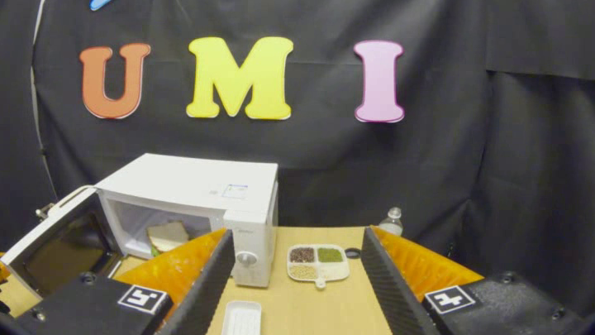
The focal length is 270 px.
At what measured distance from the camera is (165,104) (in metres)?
0.808

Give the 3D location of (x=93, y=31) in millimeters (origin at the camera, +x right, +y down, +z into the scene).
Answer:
(-794, -554, 663)

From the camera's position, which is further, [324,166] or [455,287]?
[324,166]

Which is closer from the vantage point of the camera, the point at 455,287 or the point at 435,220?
the point at 455,287

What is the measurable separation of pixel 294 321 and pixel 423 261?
1.651ft

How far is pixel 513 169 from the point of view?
69.6cm

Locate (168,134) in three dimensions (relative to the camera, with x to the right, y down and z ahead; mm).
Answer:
(-453, -120, 846)

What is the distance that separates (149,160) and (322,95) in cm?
59.8

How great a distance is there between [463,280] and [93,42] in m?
1.187

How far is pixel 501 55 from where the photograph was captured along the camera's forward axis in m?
0.655

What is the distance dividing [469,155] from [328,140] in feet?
1.821

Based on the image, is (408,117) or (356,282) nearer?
(356,282)

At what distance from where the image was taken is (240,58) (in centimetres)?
79.6

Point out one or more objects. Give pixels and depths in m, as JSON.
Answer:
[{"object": "white rectangular tray", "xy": [242, 327], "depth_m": 0.450}, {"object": "divided white dish", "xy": [317, 262], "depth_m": 0.689}]

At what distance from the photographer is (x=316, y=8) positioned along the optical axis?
0.734 meters

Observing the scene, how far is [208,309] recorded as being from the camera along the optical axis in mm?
96

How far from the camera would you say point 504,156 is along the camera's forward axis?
29.02 inches

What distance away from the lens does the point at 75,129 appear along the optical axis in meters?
0.807
